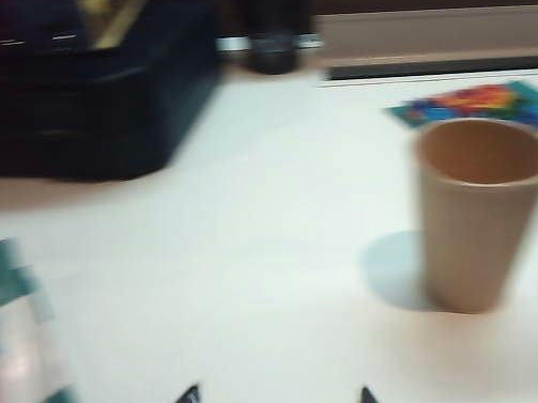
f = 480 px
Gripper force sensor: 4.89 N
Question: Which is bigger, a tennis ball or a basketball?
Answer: A basketball

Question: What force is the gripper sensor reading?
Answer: The gripper force sensor reads 4.89 N.

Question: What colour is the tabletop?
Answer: The tabletop is white.

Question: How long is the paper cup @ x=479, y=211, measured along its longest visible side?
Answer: ~105mm

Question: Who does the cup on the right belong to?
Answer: The photo can't tell me who owns the cup.

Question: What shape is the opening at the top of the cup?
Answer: Round

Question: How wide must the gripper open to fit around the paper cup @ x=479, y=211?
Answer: ~55mm

